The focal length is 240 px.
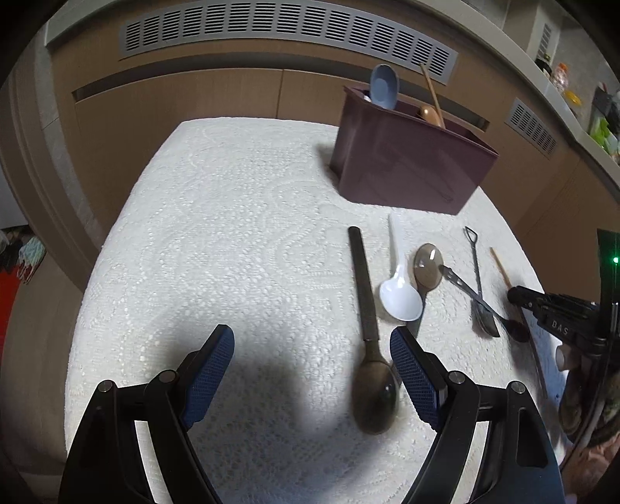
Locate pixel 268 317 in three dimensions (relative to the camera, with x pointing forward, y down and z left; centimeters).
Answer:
(15.2, 3.6, 2.7)

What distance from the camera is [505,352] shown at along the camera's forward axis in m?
0.162

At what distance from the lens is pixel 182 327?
0.442ft

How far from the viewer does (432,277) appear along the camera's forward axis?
185 mm

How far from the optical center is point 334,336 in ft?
0.499

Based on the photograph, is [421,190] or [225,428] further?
[421,190]

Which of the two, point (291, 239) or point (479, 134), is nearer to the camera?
point (291, 239)

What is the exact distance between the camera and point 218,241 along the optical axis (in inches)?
7.10

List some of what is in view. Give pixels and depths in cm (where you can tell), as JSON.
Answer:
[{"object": "blue spoon", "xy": [383, 86], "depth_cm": 19.6}, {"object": "dark long-handled spoon", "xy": [368, 317], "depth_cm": 16.2}, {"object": "white plastic spoon", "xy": [399, 287], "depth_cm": 17.9}, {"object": "maroon utensil holder", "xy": [410, 166], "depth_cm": 20.6}, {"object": "white lace cloth", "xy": [232, 232]}, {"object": "brown translucent spoon", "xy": [426, 267], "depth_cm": 18.8}]

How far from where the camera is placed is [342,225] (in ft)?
0.710

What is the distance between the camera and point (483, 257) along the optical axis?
0.777 ft

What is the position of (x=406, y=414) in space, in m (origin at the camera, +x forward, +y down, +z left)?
(0.124, 0.100, -0.063)

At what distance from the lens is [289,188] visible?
9.28 inches

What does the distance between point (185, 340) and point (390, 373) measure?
0.443 ft

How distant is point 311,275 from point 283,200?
3.42 inches

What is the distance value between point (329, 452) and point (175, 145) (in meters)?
0.363

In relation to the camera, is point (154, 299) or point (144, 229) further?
point (144, 229)

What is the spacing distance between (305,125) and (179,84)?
0.238m
